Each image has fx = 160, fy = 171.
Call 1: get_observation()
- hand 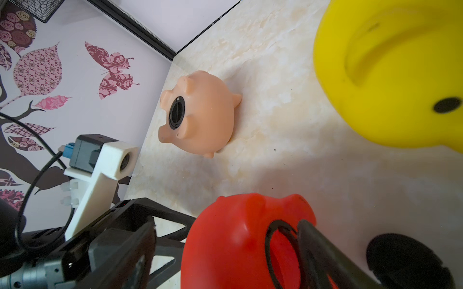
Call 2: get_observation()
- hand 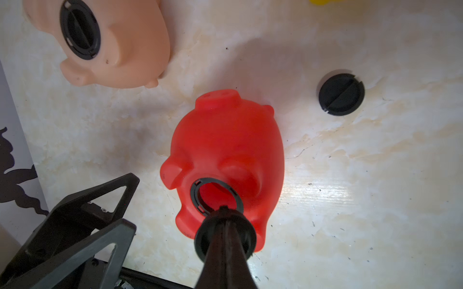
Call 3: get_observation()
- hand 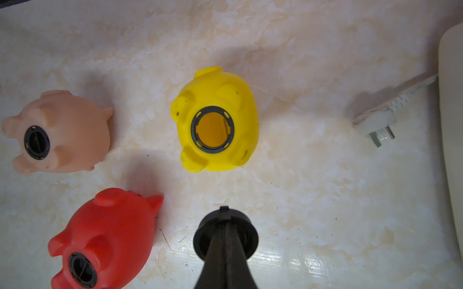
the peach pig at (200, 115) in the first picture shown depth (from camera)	8.1 in.
